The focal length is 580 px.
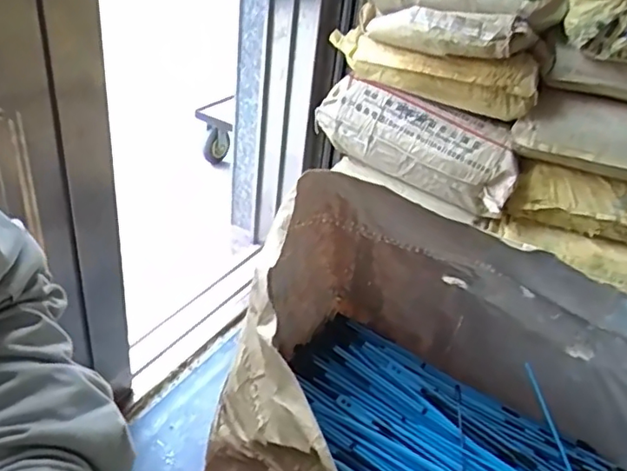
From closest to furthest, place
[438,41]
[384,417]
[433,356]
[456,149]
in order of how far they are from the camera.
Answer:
[384,417]
[433,356]
[438,41]
[456,149]

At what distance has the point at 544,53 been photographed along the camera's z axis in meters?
1.13

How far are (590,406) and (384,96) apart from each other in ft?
2.75

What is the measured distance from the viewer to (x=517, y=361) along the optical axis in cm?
60.8

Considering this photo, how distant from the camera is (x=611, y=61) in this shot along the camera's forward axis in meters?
1.07

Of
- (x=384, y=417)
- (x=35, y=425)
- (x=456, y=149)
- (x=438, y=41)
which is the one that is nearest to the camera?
(x=35, y=425)

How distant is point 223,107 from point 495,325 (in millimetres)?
1503

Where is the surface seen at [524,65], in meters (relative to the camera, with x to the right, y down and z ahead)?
(0.420, -0.337, 1.150)

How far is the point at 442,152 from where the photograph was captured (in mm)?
1246

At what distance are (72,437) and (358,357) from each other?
14.00 inches

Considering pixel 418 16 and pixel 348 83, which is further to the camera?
pixel 348 83

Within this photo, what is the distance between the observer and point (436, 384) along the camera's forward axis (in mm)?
589

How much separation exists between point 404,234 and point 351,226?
56 millimetres

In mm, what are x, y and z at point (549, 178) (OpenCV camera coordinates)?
(496, -120, 1217)

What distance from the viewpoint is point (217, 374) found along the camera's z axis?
1.23 m

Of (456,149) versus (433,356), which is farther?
(456,149)

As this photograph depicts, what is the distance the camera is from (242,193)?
64.11 inches

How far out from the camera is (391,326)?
0.67m

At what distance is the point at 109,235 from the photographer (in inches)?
37.81

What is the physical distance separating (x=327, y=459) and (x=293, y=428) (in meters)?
0.04

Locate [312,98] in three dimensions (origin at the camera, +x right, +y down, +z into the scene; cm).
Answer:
(-0.3, -32.2, 136.1)

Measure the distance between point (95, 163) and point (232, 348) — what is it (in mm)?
527

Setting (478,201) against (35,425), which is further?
(478,201)
